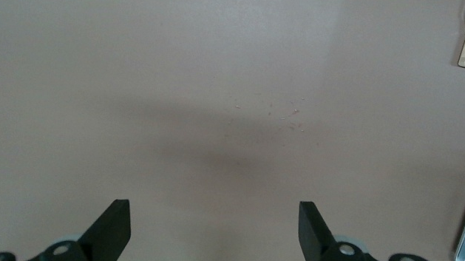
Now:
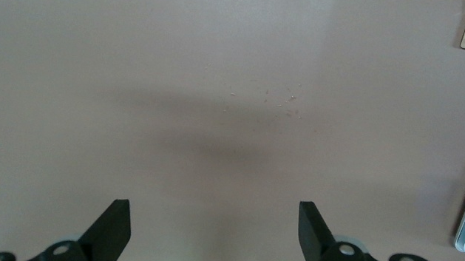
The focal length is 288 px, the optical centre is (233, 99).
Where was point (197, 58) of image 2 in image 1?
[203, 71]
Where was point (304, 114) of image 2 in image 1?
[307, 128]
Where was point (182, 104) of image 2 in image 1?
[188, 115]
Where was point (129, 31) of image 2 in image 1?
[139, 44]
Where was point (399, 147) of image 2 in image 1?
[399, 161]
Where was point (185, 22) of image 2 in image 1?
[194, 36]
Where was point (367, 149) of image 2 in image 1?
[368, 163]
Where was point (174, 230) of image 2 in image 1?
[176, 240]
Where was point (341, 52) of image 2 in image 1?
[344, 68]
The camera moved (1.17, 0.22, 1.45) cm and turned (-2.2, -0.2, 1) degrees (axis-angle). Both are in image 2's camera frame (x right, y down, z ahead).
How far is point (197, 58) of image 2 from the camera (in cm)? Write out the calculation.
In image 1: (203, 71)
Lens distortion: small
Corrected for the turn = (203, 71) rotated by (2.2, 0.2, -1) degrees = (203, 60)
Shift in x = 203 - 197 = 6 px, too small to triangulate
Depth by eye ≈ 52.6 cm
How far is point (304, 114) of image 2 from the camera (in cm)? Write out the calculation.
In image 1: (307, 128)
Lens distortion: small
Corrected for the turn = (307, 128) rotated by (2.2, 0.2, -1) degrees = (308, 116)
Shift in x = 308 - 304 = 4 px, too small to triangulate
Depth by eye ≈ 55.1 cm
